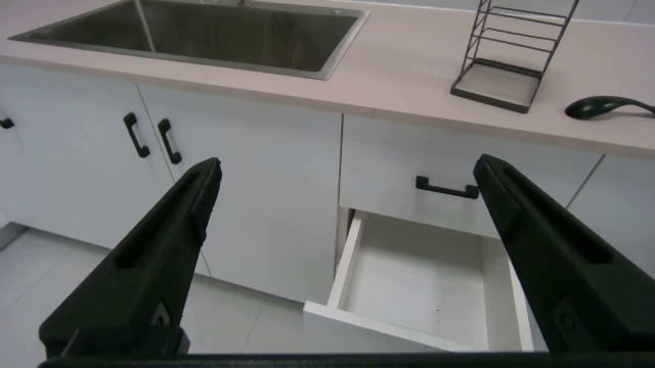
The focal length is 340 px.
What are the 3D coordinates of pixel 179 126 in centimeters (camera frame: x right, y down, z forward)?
(-27.5, -11.7, 64.1)

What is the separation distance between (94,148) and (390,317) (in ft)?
2.451

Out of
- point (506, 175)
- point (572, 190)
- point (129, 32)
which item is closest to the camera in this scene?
point (506, 175)

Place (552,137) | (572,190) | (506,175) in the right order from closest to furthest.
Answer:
(506,175) < (552,137) < (572,190)

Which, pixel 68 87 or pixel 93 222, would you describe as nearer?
pixel 68 87

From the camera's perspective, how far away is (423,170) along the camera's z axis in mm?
566

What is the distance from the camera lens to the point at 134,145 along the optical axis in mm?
674

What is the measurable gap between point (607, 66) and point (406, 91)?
434mm

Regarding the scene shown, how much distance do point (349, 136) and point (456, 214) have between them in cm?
24.5

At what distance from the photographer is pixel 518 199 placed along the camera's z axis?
105 mm

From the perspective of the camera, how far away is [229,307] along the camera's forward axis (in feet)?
3.383

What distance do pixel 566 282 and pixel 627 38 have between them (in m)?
1.028

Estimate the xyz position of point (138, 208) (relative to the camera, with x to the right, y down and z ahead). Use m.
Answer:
(-0.476, 0.052, 0.863)

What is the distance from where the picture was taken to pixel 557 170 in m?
0.505

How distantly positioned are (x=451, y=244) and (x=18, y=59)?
0.975 m

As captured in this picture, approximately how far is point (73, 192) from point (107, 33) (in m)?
0.431

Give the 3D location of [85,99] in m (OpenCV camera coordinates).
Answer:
(-0.471, -0.174, 0.664)

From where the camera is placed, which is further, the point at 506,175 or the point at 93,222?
the point at 93,222

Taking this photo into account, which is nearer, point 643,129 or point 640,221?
point 643,129

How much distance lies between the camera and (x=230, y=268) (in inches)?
36.71

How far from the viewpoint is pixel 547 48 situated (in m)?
0.712

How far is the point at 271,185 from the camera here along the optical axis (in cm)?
68.2

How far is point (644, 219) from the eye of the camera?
20.51 inches
